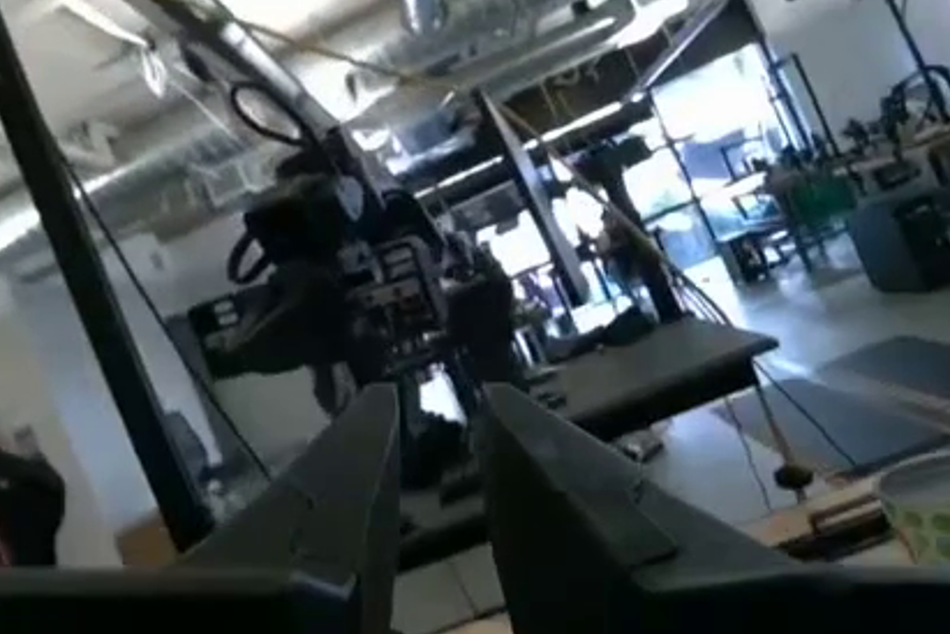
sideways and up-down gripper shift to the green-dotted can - 28.9 cm right, 18.7 cm down
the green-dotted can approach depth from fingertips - 23.3 cm
